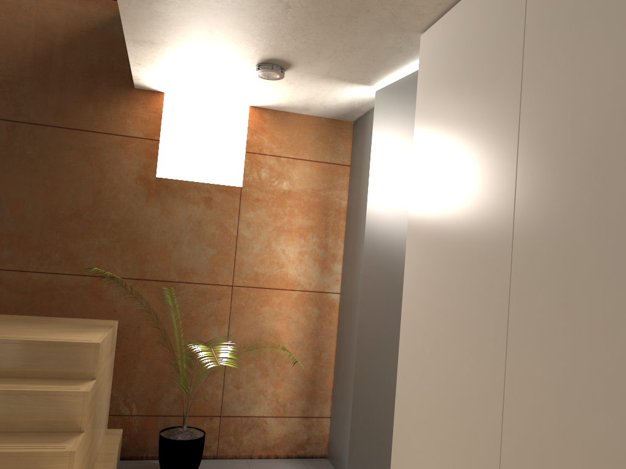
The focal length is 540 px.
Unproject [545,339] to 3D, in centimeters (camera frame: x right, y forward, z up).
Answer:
(65, 153, -30)

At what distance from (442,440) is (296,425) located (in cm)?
211

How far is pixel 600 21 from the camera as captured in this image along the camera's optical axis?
1437 mm

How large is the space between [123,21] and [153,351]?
2124mm

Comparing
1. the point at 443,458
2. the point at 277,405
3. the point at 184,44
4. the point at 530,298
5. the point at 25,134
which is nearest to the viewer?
the point at 530,298

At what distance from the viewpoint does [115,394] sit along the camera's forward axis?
363 cm

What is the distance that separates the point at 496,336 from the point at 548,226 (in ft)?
1.35

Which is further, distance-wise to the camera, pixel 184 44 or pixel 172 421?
pixel 172 421

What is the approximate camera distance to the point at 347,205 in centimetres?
410

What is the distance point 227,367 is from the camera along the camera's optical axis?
12.6ft

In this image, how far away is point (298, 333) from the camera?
13.0ft

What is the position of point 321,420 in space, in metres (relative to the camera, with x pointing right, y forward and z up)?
(0.07, 3.99, -1.37)

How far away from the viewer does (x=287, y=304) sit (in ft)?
13.0

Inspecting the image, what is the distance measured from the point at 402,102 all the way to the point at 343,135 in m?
1.12

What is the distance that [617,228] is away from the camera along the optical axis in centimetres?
132

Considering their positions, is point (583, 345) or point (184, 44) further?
point (184, 44)

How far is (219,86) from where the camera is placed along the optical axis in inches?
141

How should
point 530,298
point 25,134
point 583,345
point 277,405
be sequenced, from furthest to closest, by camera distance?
point 277,405
point 25,134
point 530,298
point 583,345

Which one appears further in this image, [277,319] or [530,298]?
[277,319]

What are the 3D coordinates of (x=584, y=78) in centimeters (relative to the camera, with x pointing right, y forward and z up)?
(74, 147, 42)

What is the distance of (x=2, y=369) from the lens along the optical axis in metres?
2.58

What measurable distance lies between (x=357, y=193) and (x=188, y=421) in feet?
6.52

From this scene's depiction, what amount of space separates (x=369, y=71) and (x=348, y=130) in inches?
41.7
